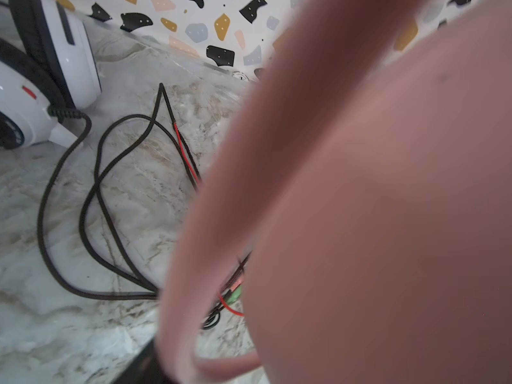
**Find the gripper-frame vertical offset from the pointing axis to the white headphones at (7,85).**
Up 8.8 cm.

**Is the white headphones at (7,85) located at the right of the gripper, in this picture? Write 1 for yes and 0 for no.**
0

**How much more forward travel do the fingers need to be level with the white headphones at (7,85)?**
About 13.7 cm.

